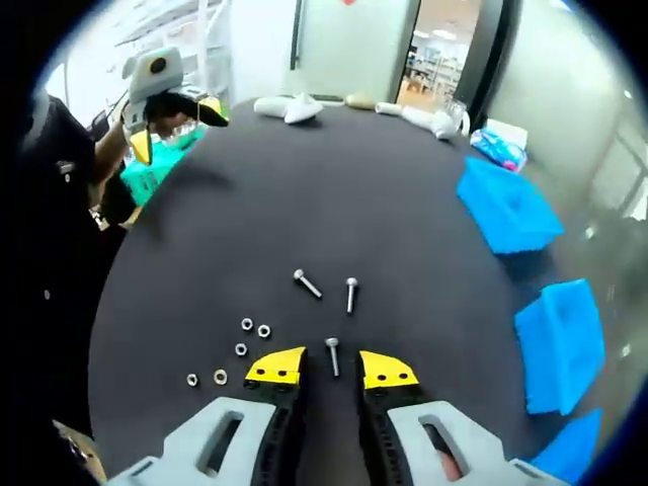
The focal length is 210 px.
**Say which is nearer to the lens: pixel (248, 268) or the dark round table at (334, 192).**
pixel (248, 268)

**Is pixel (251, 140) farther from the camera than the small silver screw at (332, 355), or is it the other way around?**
pixel (251, 140)

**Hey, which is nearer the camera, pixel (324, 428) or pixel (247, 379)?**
pixel (247, 379)

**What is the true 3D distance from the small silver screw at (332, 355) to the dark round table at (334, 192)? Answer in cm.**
15.6 cm

